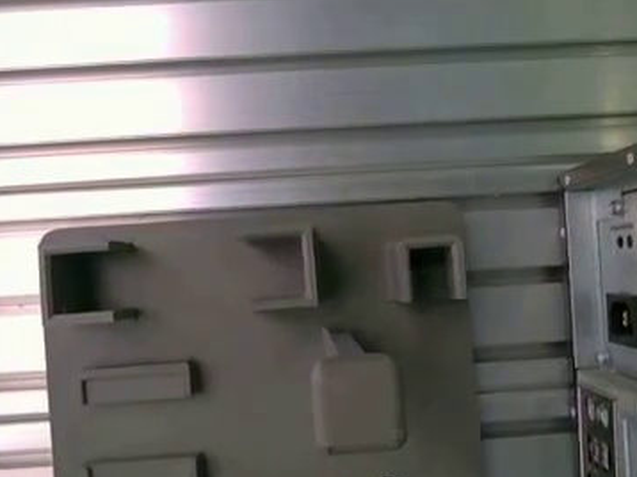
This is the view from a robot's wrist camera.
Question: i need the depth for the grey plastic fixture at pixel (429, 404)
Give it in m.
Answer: 0.361 m

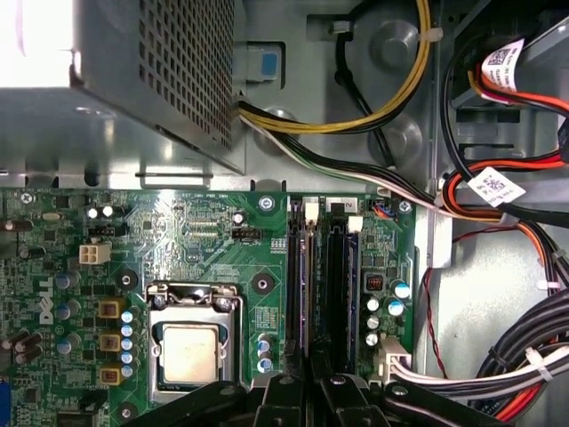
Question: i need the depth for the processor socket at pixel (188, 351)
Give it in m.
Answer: 0.187 m

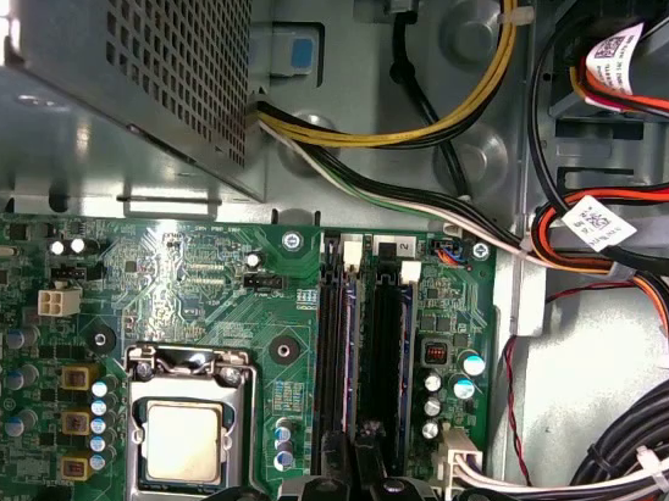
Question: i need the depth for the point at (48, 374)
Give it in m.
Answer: 0.193 m

